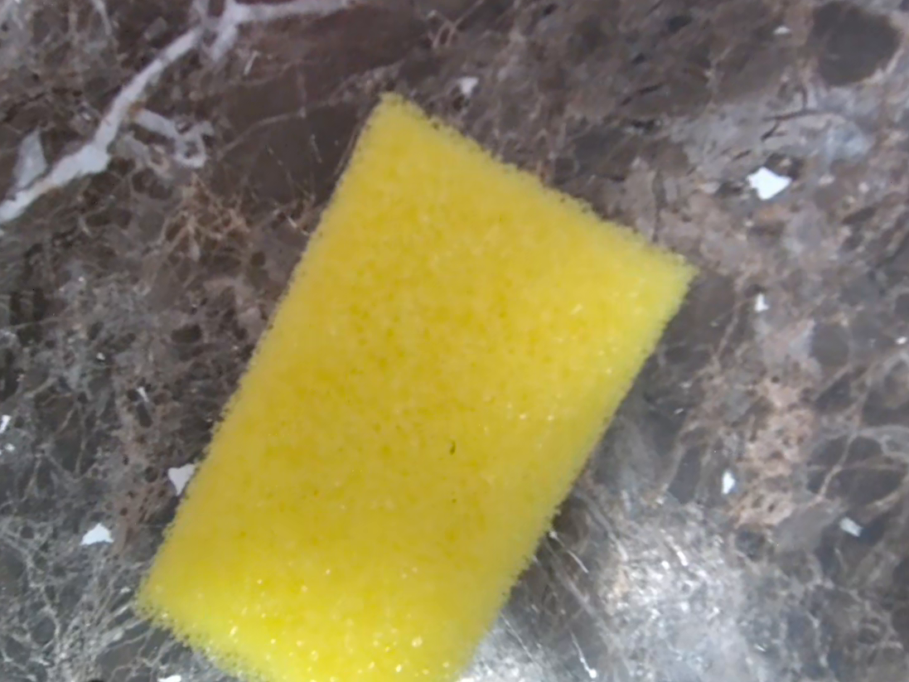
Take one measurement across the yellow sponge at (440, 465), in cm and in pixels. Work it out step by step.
Real span ~ 6.7 cm
Opposite edges: (253, 358), (547, 526)
Span in pixels = sqrt((547 - 253)**2 + (526 - 358)**2) = 339 px
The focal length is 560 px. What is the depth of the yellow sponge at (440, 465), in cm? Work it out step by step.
Depth = focal length * real span / span in pixels = 560 * 6.7 / 339 = 11.1 cm
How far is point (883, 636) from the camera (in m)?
0.124
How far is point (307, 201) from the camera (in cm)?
13.4
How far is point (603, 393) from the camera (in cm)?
10.6
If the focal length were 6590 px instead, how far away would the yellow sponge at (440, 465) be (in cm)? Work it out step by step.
Depth = focal length * real span / span in pixels = 6590 * 6.7 / 339 = 130.2 cm
